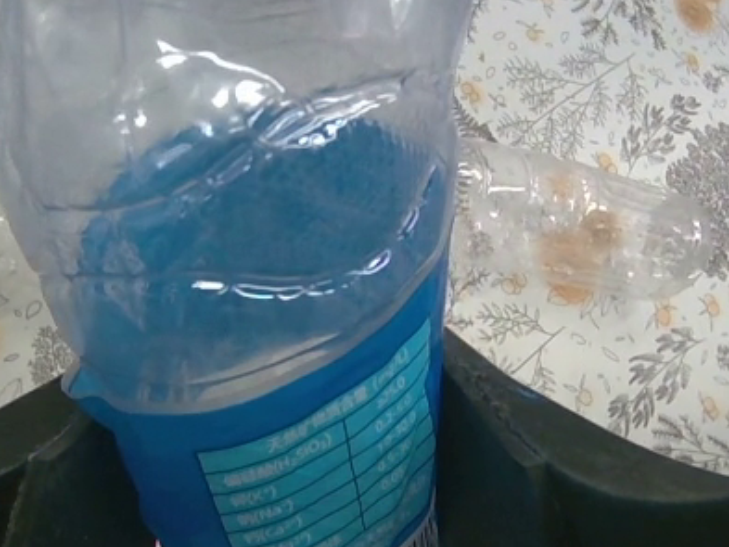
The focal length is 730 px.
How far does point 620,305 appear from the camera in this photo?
460 mm

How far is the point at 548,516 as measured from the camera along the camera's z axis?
0.236ft

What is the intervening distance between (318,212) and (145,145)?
0.022m

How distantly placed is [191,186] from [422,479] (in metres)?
0.059

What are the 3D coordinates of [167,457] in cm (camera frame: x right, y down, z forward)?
(-2.5, 2.3, 9.1)

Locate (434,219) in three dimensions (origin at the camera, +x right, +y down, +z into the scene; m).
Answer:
(0.009, -0.007, 0.098)

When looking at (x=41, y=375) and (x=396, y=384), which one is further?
(x=41, y=375)

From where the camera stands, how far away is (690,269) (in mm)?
492

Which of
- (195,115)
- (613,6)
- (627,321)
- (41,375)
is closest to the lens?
(195,115)

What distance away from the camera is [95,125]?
0.083 meters

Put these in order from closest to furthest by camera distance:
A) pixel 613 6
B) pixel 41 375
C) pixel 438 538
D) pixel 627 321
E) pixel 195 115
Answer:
1. pixel 195 115
2. pixel 438 538
3. pixel 41 375
4. pixel 627 321
5. pixel 613 6

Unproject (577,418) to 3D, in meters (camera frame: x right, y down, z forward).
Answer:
(0.027, 0.018, 0.095)

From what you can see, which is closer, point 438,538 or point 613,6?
point 438,538

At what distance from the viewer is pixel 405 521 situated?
0.370 feet

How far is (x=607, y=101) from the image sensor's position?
50.7 cm

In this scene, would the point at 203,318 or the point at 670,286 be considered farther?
the point at 670,286

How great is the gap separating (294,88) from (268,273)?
0.89 inches

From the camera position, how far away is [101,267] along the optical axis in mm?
83

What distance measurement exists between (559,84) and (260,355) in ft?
1.470

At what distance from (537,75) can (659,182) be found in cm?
11.4

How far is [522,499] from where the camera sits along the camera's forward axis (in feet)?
0.263

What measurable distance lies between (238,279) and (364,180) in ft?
0.065

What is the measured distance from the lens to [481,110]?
0.451 m
